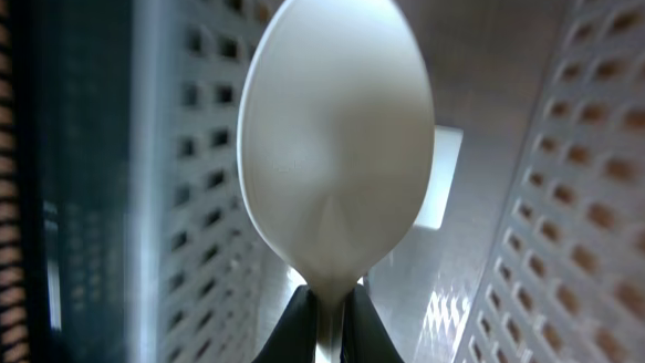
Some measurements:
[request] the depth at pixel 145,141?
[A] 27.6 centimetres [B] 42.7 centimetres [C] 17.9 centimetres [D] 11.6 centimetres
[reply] C
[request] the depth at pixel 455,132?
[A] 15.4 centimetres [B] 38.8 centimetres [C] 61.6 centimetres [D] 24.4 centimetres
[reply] A
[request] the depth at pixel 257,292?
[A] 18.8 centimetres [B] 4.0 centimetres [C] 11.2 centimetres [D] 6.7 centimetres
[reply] A
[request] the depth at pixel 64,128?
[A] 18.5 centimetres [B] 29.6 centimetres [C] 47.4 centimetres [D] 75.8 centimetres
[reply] A
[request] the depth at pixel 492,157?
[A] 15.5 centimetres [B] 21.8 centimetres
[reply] A
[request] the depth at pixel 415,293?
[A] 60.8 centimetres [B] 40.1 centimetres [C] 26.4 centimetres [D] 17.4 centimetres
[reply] D
